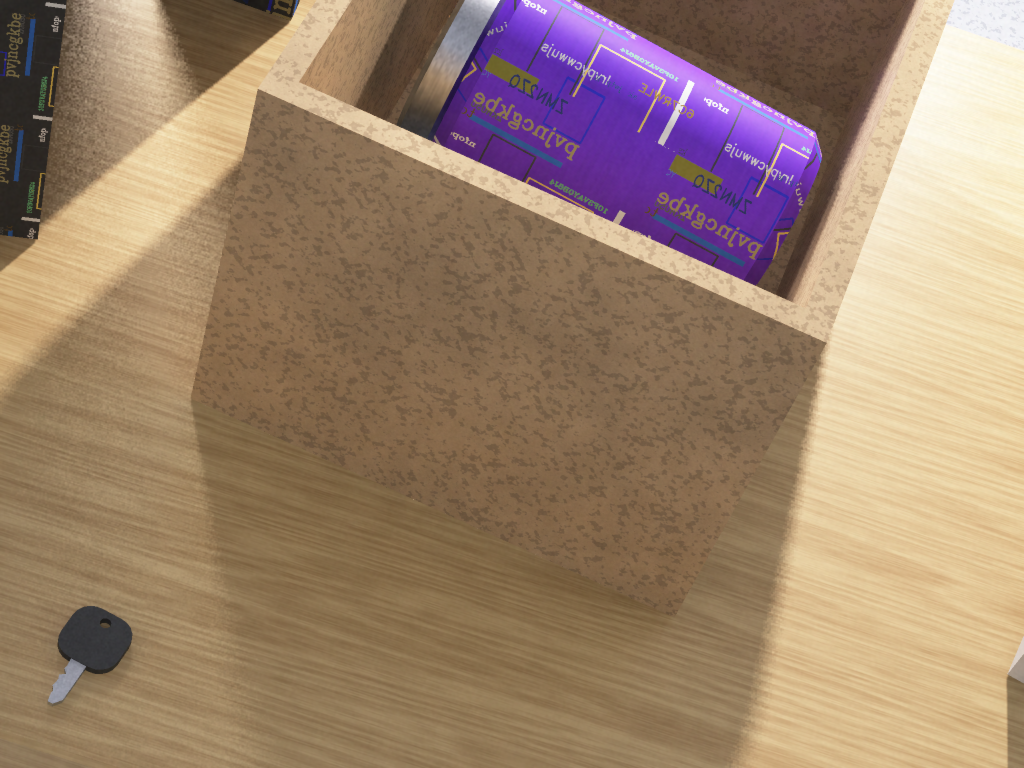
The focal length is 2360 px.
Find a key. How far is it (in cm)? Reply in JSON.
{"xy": [89, 647], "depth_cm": 81.4}
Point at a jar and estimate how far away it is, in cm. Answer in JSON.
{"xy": [616, 129], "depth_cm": 85.7}
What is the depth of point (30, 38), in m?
0.832
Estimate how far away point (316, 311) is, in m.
0.829
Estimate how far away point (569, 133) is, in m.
0.857
